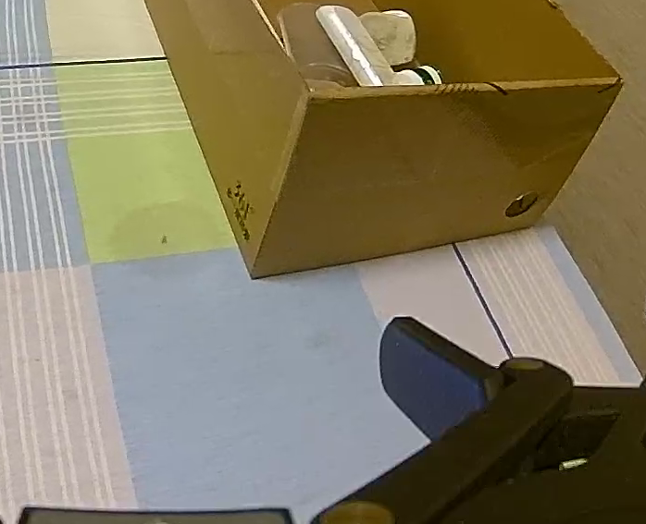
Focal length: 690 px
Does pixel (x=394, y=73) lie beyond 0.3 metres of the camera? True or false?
true
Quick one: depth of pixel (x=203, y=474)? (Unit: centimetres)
30.4 centimetres
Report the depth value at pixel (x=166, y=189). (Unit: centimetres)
39.9 centimetres
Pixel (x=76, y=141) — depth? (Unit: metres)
0.400 metres
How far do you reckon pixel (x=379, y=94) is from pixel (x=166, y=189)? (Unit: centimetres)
16.0 centimetres
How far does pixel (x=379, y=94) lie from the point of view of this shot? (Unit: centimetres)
29.4 centimetres
